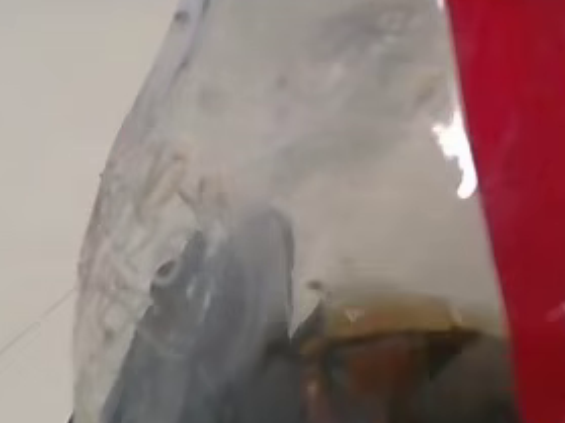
Q1. Under 5 centimetres from the camera, pixel (x=442, y=225)?
A1. No

Q2. Under 10 centimetres from the camera, pixel (x=430, y=324)?
A2. Yes

Q3. Under 3.6 centimetres from the camera, pixel (x=543, y=71)?
A3. No

Q4. Under 4 centimetres from the camera, pixel (x=454, y=413)?
A4. No

Q5. Under 4 centimetres from the camera, pixel (x=357, y=318)?
A5. No

Q6. Under 10 centimetres from the camera, pixel (x=420, y=171)?
A6. Yes

